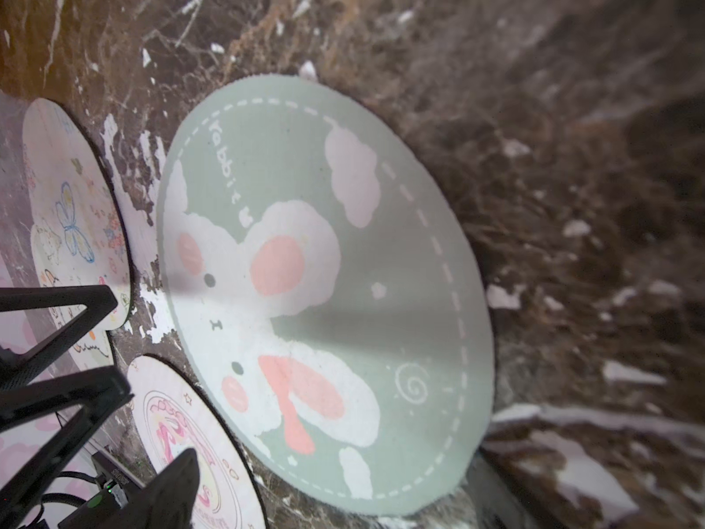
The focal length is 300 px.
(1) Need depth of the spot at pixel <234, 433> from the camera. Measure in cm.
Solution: 18.1
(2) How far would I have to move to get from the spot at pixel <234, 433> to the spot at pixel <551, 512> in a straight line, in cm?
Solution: 16.4
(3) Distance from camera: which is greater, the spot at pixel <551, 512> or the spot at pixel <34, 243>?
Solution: spot at pixel <34, 243>
